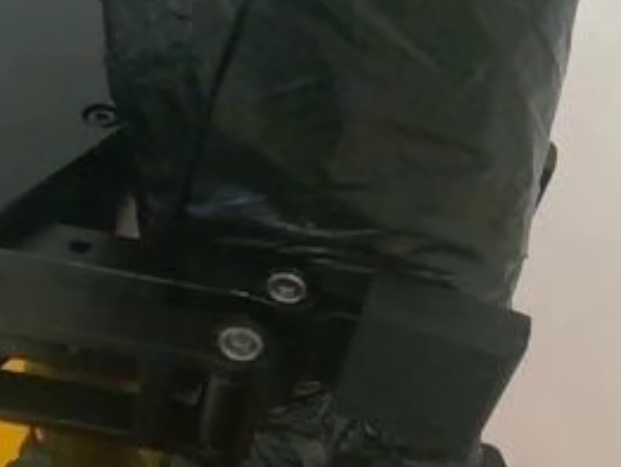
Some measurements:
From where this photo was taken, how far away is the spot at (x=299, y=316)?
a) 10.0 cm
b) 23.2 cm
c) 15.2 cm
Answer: a
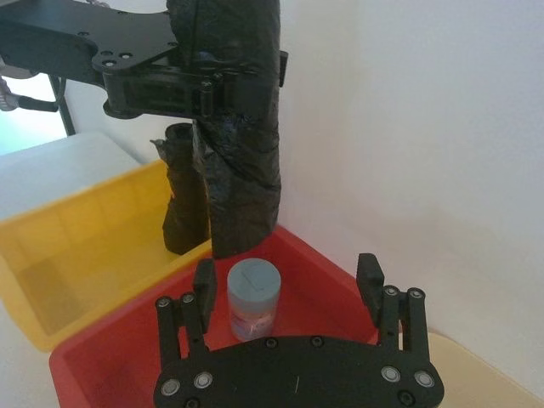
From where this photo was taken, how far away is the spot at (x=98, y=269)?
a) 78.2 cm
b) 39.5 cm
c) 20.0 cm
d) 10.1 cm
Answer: b
